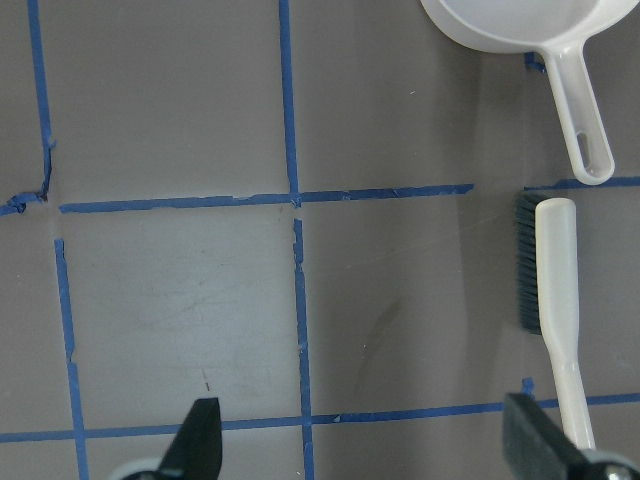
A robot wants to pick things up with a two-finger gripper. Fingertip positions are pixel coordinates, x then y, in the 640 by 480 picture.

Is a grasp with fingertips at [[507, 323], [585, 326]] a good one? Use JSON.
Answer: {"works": true}

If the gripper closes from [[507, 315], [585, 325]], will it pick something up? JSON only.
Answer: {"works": true}

